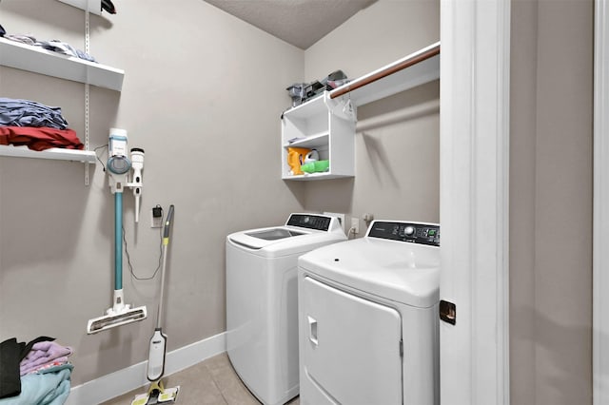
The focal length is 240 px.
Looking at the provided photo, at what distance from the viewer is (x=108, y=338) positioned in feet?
5.08

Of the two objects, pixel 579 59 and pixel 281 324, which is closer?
pixel 579 59

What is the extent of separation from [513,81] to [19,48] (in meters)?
1.93

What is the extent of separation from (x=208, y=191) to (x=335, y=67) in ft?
5.05

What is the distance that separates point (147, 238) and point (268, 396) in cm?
126

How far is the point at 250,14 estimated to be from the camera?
79.4 inches

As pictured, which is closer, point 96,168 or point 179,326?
point 96,168

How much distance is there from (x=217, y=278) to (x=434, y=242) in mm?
1577

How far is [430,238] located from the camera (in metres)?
1.35

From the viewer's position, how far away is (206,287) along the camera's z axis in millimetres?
1910

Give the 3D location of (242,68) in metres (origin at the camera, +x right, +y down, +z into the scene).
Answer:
(-0.53, -1.14, 2.09)

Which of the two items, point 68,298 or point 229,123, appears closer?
point 68,298

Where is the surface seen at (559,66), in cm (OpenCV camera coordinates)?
(58, -31, 56)

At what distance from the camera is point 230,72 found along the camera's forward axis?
203 centimetres

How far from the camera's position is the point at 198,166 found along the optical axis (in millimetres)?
1865

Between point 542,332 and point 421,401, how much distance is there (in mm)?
445

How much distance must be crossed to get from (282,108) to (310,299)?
180 cm

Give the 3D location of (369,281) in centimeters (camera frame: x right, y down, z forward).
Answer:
(24, 30, 91)

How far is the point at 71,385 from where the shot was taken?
1.45 meters

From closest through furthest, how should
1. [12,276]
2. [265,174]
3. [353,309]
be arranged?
[353,309] < [12,276] < [265,174]

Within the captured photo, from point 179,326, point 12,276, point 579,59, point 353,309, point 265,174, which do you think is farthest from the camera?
point 265,174

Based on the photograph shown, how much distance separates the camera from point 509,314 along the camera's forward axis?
0.58m

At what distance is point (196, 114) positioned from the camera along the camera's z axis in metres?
1.86
